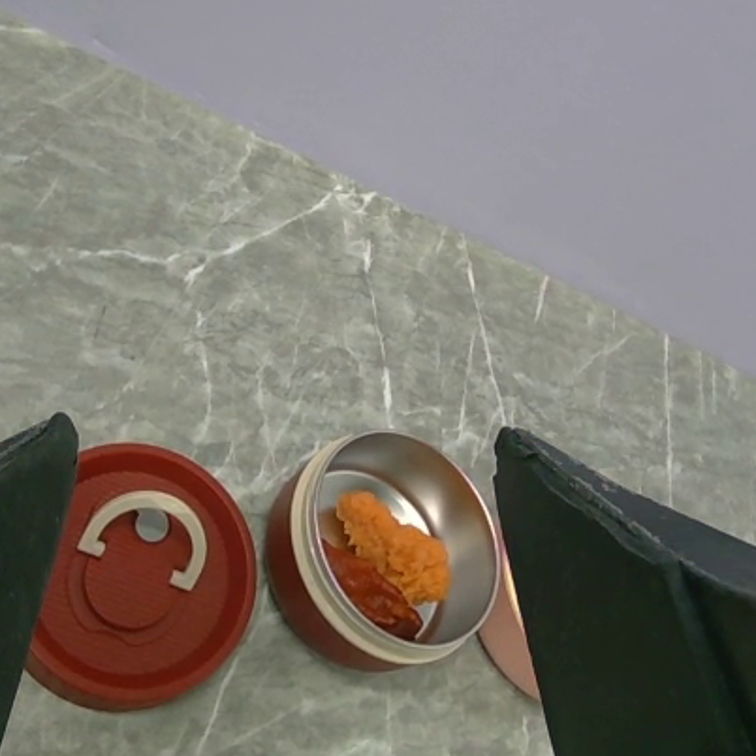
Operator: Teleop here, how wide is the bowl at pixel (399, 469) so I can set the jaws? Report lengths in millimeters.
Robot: 115
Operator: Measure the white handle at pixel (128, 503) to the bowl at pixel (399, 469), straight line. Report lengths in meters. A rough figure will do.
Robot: 0.15
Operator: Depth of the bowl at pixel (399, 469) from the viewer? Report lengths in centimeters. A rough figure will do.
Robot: 40
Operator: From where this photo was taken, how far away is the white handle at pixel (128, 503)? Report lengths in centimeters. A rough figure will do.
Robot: 33
